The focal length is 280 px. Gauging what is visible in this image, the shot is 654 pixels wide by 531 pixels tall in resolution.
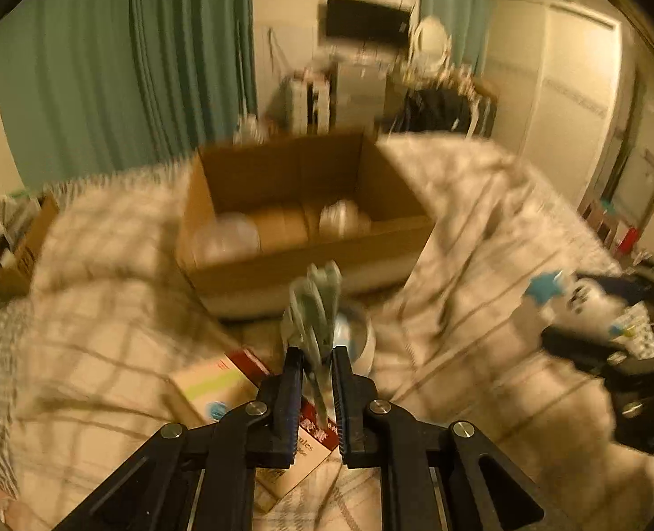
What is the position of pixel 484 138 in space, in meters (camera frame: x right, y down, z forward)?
(1.550, -1.272, 2.174)

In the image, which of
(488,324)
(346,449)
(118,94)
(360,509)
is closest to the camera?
(346,449)

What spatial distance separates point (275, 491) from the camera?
10.4cm

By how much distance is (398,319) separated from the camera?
0.863 ft

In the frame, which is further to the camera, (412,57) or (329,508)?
(412,57)

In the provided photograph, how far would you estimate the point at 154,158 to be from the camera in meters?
1.859

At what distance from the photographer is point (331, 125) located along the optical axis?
1873 mm

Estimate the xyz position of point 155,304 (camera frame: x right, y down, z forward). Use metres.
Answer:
(-0.157, 0.033, 0.215)

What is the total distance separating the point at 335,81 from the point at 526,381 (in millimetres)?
2049

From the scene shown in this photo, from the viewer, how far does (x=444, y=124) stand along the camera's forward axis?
48.13 inches

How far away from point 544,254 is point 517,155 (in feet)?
8.389

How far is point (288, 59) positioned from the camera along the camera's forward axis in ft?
5.613

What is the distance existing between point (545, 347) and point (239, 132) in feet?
5.860

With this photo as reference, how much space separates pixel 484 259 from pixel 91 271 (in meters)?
0.437

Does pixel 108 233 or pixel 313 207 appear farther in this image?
pixel 313 207

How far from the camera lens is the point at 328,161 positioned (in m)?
0.352

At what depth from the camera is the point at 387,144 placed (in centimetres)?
43.9

